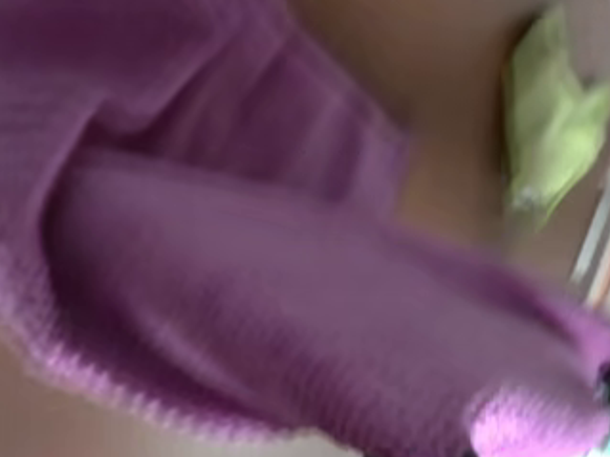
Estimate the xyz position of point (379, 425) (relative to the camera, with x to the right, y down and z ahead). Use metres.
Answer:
(0.010, 0.026, 0.082)

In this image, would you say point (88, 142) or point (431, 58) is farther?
point (431, 58)

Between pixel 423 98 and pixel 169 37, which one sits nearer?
pixel 169 37

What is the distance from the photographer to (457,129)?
44.1cm

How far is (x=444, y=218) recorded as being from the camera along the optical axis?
47.5cm

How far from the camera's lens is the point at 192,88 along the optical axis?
0.780 feet

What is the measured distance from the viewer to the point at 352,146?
33.7 cm

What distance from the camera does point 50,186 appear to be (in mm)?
184

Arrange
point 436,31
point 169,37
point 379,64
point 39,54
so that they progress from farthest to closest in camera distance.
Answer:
point 436,31 > point 379,64 > point 169,37 > point 39,54

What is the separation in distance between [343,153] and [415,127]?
3.28 inches

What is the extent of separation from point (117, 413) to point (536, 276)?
0.621 metres

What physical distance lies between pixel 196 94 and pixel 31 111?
6.7 cm

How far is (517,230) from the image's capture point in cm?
64.0

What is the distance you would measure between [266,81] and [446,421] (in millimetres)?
214

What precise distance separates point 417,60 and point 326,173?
0.332 ft

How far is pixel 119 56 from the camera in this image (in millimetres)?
210

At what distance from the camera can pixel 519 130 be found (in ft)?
1.648

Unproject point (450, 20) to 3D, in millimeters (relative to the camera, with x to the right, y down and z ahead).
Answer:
(91, -130, 381)

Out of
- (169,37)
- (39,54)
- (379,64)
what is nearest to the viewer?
(39,54)

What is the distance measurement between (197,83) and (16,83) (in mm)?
67

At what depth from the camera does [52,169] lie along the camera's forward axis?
18.5 centimetres

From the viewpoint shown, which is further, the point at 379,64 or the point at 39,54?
the point at 379,64

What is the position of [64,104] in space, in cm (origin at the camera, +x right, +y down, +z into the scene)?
(-6.7, -3.5, 19.3)
